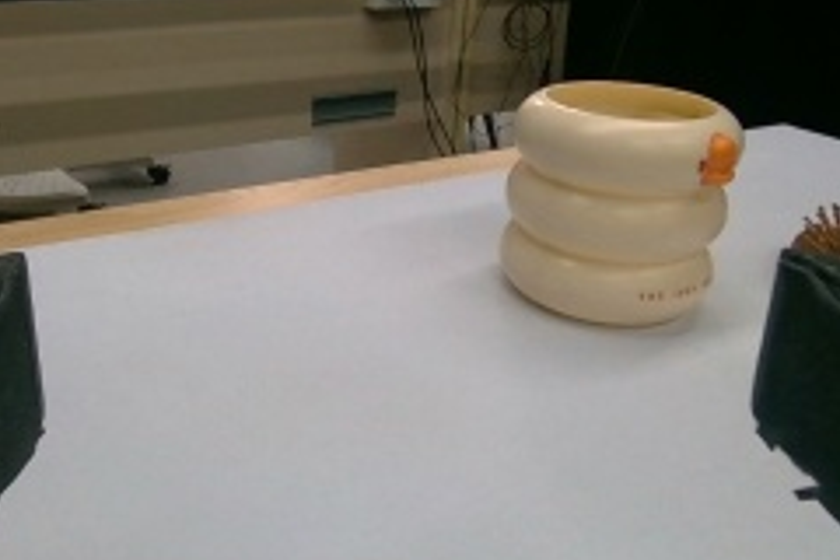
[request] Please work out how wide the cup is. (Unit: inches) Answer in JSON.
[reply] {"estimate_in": 3.9}
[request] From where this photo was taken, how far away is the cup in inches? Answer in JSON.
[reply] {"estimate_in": 13.1}
